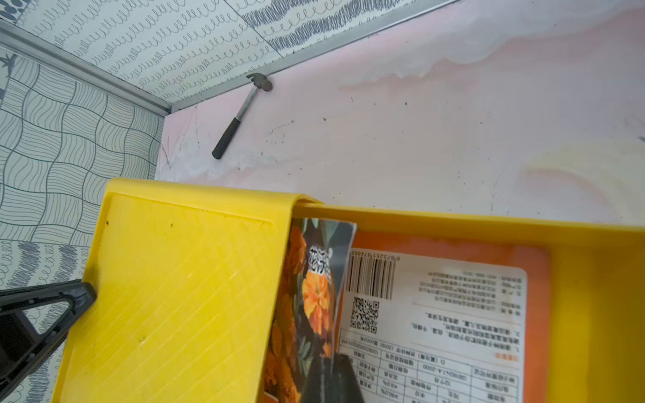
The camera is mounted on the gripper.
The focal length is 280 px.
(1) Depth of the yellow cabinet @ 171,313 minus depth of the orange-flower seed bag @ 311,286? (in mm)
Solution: 44 mm
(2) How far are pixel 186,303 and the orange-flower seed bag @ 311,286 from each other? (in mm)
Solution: 83 mm
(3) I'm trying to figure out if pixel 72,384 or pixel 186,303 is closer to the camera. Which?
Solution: Pixel 186,303
